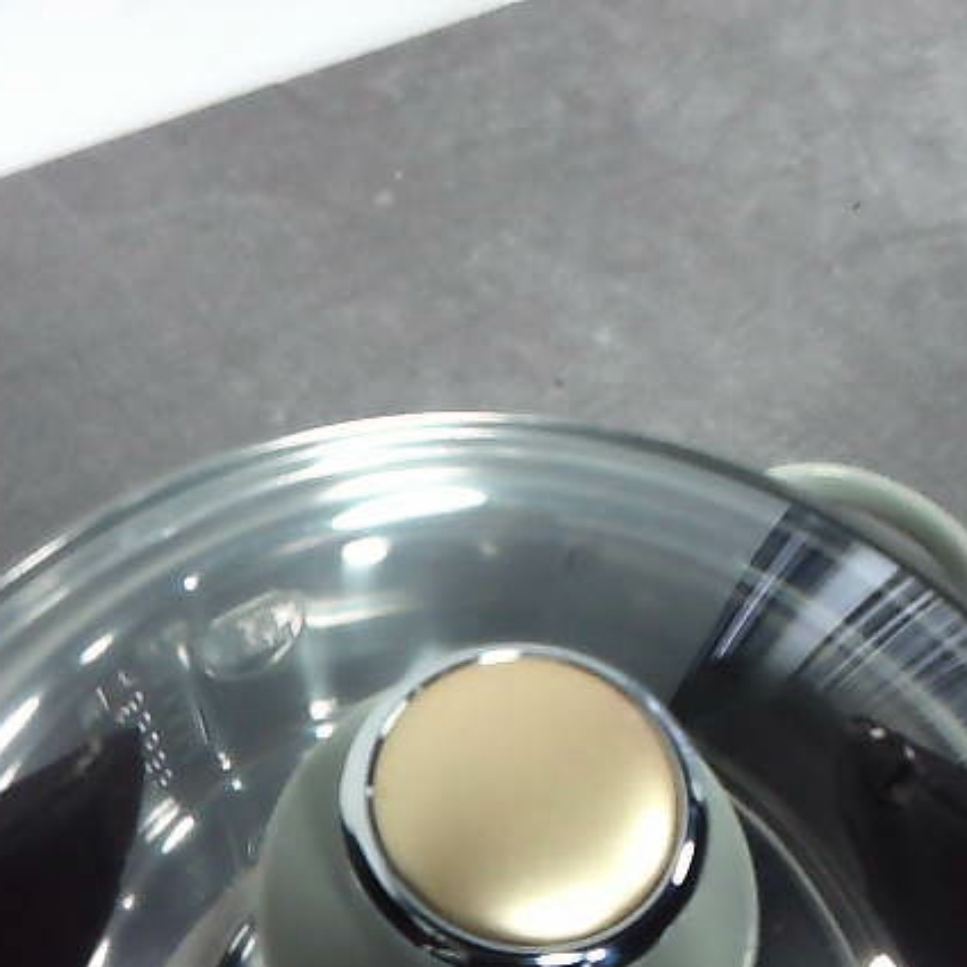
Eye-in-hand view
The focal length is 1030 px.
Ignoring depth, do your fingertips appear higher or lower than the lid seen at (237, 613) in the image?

lower

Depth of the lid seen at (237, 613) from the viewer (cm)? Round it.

23

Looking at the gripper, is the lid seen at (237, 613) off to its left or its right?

left

